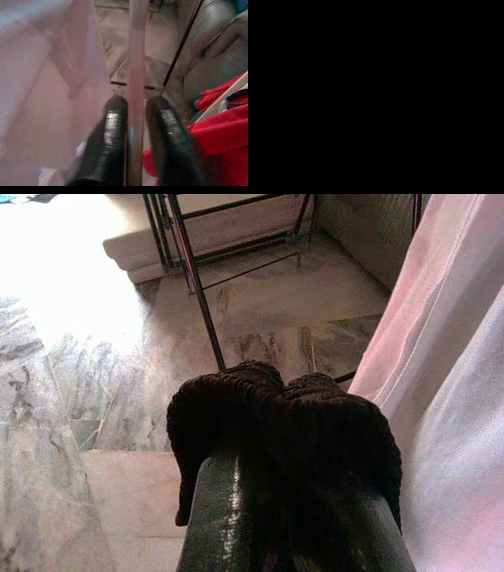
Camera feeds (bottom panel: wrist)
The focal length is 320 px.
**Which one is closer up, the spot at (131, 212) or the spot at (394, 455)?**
the spot at (394, 455)

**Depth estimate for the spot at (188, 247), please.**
22.5 inches

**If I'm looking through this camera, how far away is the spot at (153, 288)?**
46.5 inches

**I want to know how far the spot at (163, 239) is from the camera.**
42.8 inches

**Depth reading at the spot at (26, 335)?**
42.2 inches

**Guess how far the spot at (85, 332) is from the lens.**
41.8 inches

